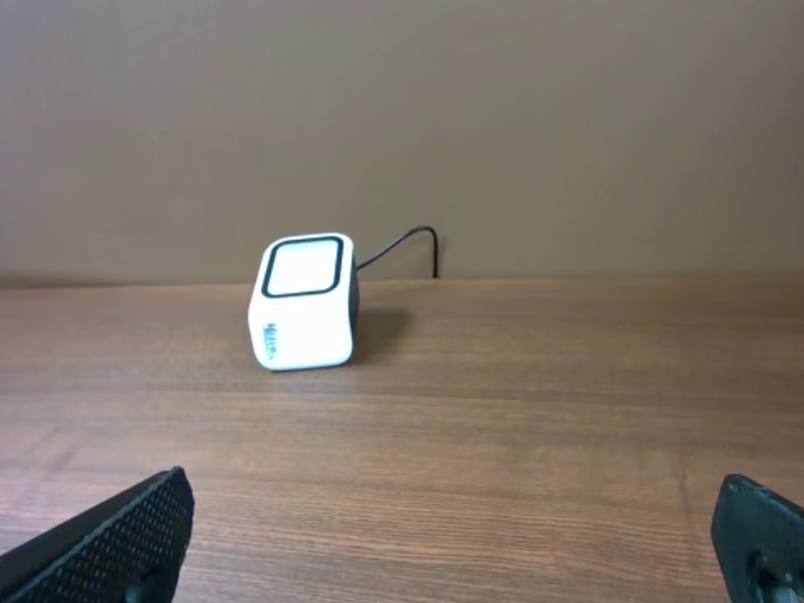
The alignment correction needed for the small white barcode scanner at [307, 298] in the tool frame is 12.9 centimeters left and 12.5 centimeters down.
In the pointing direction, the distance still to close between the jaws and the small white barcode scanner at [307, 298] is 35.9 centimeters.
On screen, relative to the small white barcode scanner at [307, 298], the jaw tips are lower.
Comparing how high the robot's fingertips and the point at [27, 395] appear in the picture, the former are lower.
